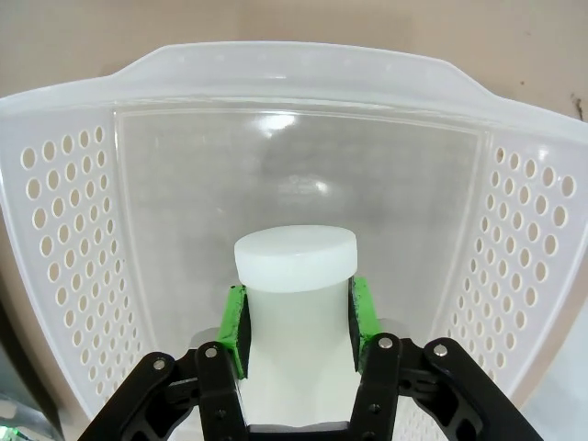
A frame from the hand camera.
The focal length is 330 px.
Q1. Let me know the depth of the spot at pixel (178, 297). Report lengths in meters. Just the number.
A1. 0.190

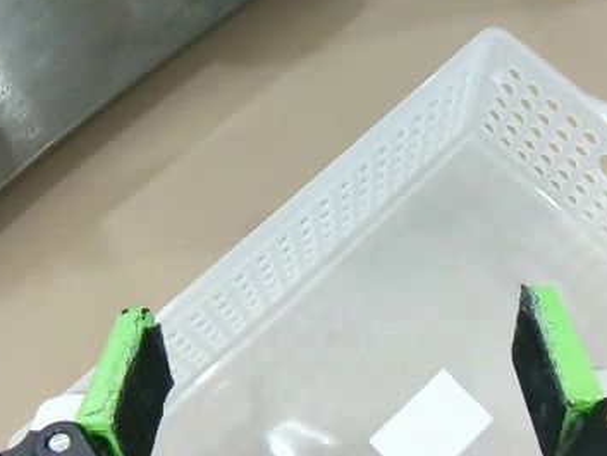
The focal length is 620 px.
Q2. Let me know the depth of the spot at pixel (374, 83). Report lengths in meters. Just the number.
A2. 0.357

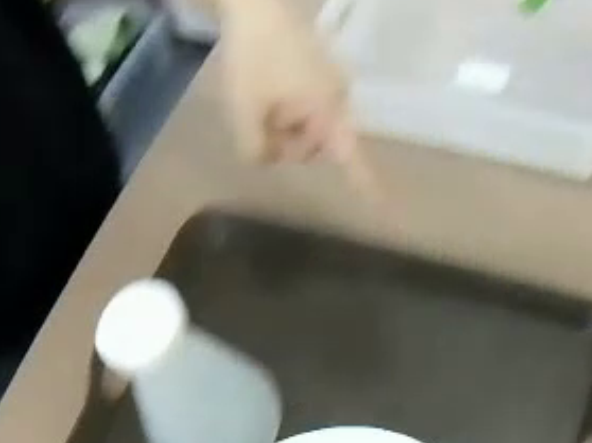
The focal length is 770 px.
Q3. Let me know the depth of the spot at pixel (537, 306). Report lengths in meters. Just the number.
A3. 0.581

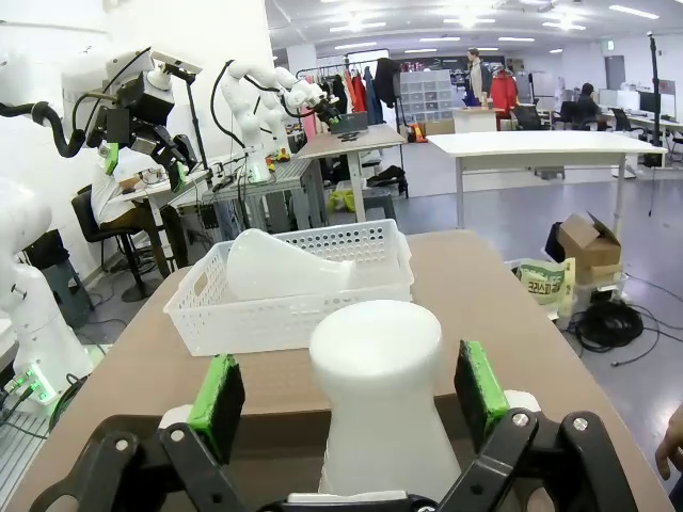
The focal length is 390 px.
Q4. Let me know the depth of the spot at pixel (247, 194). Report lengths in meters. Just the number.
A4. 2.151

